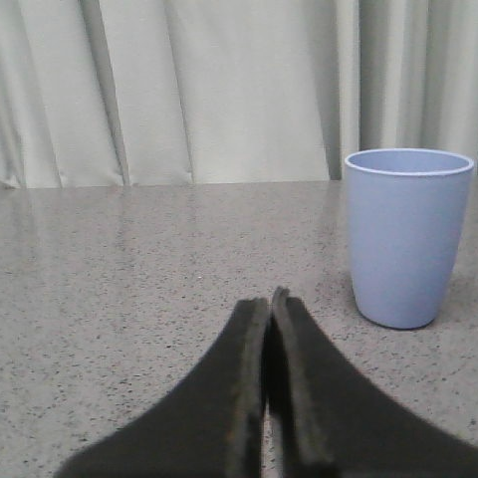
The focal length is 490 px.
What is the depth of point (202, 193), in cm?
64.2
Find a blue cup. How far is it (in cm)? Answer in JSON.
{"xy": [407, 194], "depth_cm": 27.6}
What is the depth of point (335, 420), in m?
0.067
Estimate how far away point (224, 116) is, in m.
0.669
